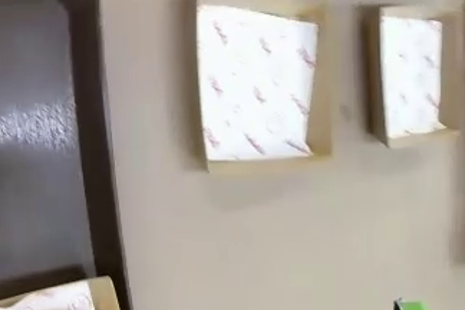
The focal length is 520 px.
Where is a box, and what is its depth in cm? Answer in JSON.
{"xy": [415, 73], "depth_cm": 56.6}
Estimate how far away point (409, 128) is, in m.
0.57
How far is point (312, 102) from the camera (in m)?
0.49
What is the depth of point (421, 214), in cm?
60.6
